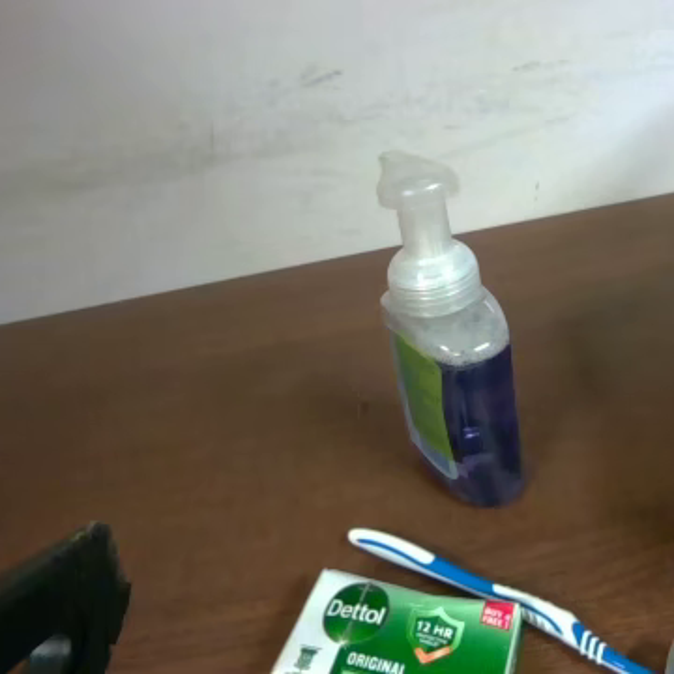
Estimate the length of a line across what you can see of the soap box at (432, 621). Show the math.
Actual span ≈ 8.8 cm
Edge pixels: (298, 621), (521, 621)
Span in pixels = 521 − 298 = 223 px
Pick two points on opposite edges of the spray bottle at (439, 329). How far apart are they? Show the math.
Actual span ≈ 5.0 cm
Edge pixels: (392, 339), (502, 316)
Span in pixels = √((502 − 392)² + (339 − 316)²) = 112 px
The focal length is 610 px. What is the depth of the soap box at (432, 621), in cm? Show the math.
Depth = focal length × actual span ÷ span in pixels = 610 × 8.8 ÷ 223 = 24.1 cm
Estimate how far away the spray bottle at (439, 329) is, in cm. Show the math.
Depth = focal length × actual span ÷ span in pixels = 610 × 5.0 ÷ 112 = 27.2 cm
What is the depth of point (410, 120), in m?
0.565
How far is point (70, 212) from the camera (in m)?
0.585
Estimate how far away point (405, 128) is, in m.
0.568
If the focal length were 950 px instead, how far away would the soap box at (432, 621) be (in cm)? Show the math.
Depth = focal length × actual span ÷ span in pixels = 950 × 8.8 ÷ 223 = 37.5 cm
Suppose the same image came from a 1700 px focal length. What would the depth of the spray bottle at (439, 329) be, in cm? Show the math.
Depth = focal length × actual span ÷ span in pixels = 1700 × 5.0 ÷ 112 = 75.9 cm
